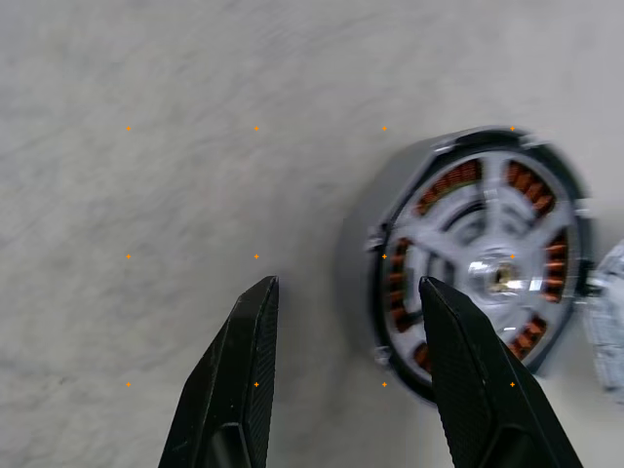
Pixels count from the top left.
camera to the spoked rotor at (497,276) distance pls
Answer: roughly 103 mm
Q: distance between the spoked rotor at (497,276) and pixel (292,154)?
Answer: roughly 65 mm
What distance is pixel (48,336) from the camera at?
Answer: roughly 88 mm
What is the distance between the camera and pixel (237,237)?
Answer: roughly 101 mm
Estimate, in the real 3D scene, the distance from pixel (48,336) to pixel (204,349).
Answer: roughly 36 mm
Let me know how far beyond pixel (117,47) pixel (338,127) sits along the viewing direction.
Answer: roughly 21 mm
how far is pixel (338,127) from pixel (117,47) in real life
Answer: roughly 59 mm
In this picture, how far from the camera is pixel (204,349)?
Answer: roughly 100 mm
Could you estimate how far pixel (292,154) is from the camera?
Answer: roughly 105 mm
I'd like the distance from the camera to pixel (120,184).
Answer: roughly 91 mm
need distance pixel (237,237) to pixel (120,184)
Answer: roughly 31 mm
